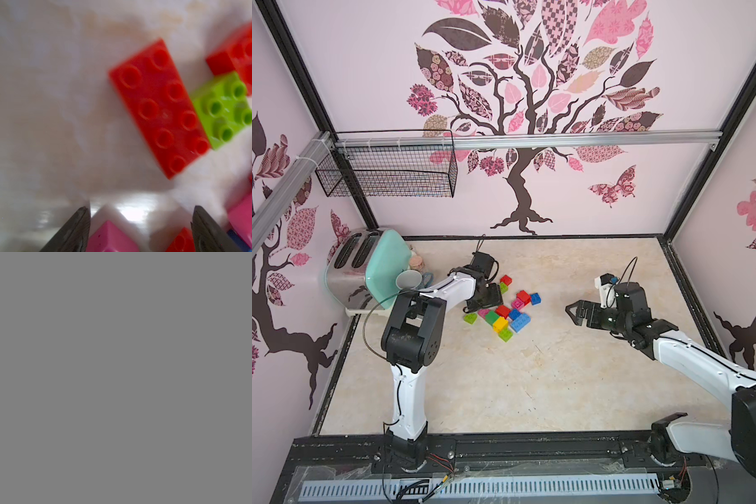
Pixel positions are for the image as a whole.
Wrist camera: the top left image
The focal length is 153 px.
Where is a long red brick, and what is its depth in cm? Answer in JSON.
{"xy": [156, 108], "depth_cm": 7.4}
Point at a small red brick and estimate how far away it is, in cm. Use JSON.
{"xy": [178, 250], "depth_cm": 11.0}
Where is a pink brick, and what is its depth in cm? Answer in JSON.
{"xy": [110, 247], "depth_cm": 8.4}
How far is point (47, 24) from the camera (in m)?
0.076
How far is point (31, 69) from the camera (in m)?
0.078
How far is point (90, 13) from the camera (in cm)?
7.9
